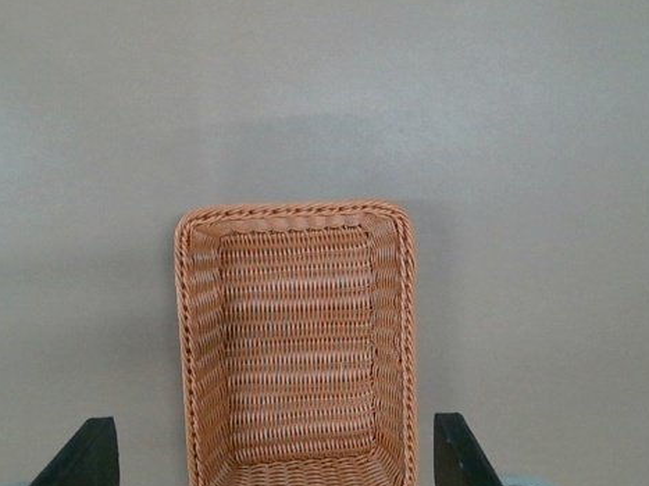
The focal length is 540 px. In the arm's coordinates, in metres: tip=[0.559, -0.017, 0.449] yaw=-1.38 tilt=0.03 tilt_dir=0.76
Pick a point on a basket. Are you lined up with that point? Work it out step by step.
Basket: at (295, 292)
Where the gripper would land: (306, 248)
Gap right in the picture ≈ -0.013 m
Gap up in the picture ≈ -0.050 m
Picture right, in the arm's axes = (cos(yaw), sin(yaw)) = (cos(-1.38), sin(-1.38)) = (0.190, -0.982)
Picture up, in the arm's axes = (-sin(yaw), cos(yaw)) = (0.982, 0.190)
Move = gap right × picture right + gap up × picture up = -0.013 × (0.190, -0.982) + (-0.050) × (0.982, 0.190) = (-0.052, 0.003) m
New position = tip + move = (0.559, -0.017) + (-0.052, 0.003) = (0.507, -0.014) m
Length of the move = √((-0.052)² + 0.003²) = 0.052 m
Lined up (within 0.02 m)? 0.052 ≥ 0.02, so no
